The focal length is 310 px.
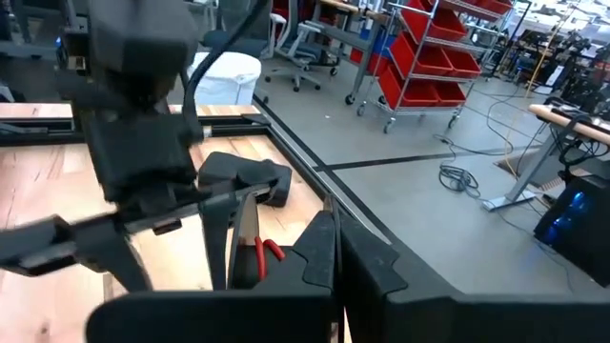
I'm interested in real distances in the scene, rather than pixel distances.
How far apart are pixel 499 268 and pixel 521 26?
481.4 centimetres

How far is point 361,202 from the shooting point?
78.39 inches

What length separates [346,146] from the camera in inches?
103.67

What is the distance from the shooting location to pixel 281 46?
3462 mm

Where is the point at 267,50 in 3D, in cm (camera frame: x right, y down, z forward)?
(-37.2, -116.6, 291.5)

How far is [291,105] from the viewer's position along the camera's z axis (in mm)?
3145

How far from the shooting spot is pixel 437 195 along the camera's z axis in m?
2.273

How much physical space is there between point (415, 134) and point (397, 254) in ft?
11.064

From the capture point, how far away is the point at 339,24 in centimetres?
365.1

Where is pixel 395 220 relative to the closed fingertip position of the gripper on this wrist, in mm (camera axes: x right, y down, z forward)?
(537, 275, 1807)

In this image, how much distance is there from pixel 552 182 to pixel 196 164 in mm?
3075

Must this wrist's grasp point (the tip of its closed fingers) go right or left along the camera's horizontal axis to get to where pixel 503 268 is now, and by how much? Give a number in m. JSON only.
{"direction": "right", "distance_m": 1.113}

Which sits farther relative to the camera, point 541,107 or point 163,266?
point 541,107

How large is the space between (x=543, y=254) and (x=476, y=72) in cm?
213.0

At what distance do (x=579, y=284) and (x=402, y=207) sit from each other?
106.2 cm

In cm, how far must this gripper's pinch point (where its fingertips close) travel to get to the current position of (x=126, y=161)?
14.1

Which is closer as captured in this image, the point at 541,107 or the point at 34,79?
the point at 541,107

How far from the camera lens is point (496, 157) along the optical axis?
319.7 cm

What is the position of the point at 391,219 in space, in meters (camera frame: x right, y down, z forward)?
(0.521, 0.286, 1.906)

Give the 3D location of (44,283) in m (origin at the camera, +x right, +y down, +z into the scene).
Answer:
(-0.294, 0.123, 0.343)

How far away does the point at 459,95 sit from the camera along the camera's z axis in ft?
11.288

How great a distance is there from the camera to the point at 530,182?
8.655 feet

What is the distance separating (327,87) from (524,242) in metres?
2.743

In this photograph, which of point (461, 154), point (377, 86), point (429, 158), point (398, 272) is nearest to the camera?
point (398, 272)

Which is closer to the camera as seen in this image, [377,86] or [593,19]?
[377,86]

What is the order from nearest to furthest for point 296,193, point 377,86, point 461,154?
point 296,193 → point 461,154 → point 377,86

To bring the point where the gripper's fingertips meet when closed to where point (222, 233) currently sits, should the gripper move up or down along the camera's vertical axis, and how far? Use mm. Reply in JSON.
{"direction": "down", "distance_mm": 26}
